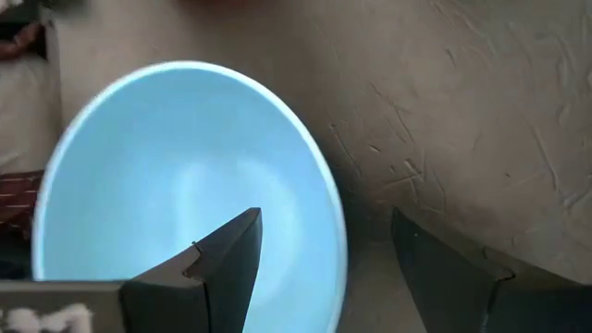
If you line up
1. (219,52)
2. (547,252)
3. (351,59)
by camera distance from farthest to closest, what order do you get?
(219,52) > (351,59) > (547,252)

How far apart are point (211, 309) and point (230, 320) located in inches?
0.58

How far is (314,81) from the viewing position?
179mm

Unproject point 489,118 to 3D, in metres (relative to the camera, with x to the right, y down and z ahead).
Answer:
(0.096, -0.024, 0.148)

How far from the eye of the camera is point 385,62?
0.166m

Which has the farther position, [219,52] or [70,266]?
[219,52]

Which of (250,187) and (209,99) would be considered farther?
(250,187)

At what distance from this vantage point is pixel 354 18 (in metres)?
0.173

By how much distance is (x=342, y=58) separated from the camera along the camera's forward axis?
174 millimetres

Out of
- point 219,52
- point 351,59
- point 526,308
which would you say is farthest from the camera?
point 219,52

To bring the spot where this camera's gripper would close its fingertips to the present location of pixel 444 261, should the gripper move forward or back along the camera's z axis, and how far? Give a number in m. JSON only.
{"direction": "back", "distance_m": 0.035}

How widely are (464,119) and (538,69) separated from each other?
0.129ft

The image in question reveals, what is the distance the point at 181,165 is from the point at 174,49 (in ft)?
0.301

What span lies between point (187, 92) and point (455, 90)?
13.5cm

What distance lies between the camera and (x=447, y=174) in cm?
15.3

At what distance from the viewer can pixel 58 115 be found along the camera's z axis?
0.821ft

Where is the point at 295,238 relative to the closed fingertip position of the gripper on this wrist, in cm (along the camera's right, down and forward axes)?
(-1.1, 2.1, 5.5)

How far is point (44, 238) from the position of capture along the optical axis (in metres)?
0.143

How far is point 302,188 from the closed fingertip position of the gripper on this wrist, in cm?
5.3

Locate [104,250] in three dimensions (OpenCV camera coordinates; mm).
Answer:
(-104, 45, 161)

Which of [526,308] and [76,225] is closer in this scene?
[526,308]

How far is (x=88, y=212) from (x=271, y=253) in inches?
3.97

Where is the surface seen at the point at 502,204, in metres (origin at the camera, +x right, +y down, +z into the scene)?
(0.100, 0.018, 0.144)

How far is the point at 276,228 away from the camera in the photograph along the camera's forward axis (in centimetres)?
17.1

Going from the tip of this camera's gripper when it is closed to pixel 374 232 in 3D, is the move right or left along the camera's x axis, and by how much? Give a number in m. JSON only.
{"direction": "right", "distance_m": 0.032}

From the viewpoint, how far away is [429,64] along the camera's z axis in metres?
0.158

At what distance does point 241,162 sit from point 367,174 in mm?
73
